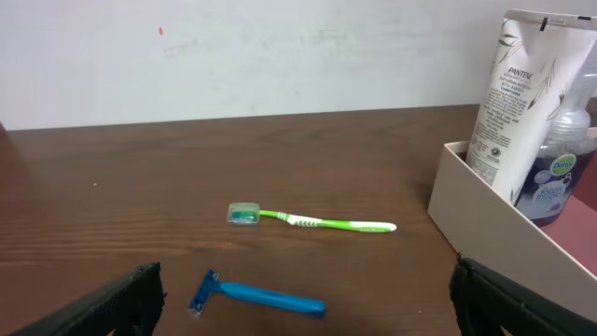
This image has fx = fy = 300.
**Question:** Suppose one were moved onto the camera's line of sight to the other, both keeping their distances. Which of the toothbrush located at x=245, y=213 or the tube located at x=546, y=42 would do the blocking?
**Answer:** the tube

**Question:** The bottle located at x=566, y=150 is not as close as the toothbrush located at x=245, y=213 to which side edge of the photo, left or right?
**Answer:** left

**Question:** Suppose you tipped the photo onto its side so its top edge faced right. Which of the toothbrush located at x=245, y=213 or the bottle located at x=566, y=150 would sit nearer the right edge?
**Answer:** the bottle

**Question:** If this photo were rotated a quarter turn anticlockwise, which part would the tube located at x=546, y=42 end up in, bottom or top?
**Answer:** top

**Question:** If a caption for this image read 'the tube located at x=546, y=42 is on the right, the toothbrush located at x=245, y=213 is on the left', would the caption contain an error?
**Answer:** no

